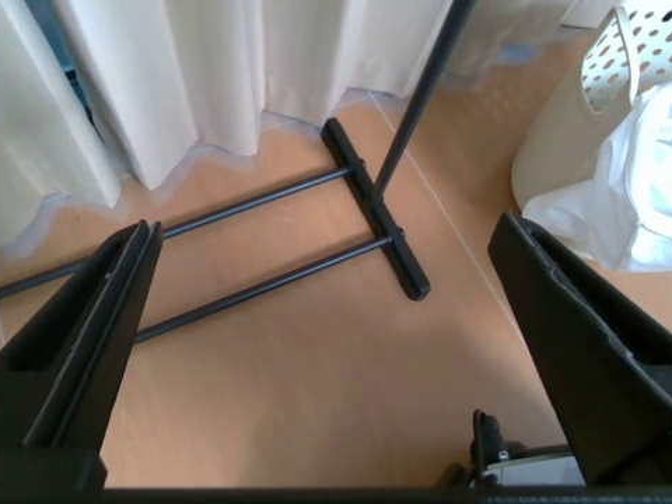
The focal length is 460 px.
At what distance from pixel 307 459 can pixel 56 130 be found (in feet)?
2.048

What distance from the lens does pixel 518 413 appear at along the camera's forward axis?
801mm

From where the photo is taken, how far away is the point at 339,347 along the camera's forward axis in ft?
2.628

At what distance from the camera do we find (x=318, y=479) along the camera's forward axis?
707 mm

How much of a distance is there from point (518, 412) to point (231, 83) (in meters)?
0.721

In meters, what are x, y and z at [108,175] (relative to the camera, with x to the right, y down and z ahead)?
(-0.390, -0.132, 0.747)

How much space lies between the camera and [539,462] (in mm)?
536

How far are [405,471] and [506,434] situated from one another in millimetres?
183

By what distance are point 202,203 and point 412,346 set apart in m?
0.476

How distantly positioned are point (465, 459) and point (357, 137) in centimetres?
64.6

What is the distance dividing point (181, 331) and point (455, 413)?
1.594 ft

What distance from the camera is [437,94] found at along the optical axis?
1068 millimetres

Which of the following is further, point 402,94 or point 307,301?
point 402,94

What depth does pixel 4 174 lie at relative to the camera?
686 mm

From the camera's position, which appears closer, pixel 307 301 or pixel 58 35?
pixel 58 35

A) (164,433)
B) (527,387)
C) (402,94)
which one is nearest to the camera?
(164,433)

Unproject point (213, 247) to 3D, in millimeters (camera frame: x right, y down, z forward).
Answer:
(-231, -10, 841)

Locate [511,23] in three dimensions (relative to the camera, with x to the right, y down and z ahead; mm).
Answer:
(351, -464, 957)

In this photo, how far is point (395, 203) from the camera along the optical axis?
0.933 meters

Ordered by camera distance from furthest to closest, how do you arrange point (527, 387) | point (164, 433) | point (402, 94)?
point (402, 94)
point (527, 387)
point (164, 433)

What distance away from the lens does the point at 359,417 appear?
0.759 meters

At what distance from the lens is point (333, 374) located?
78.1 cm

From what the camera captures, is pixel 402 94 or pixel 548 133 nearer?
pixel 548 133
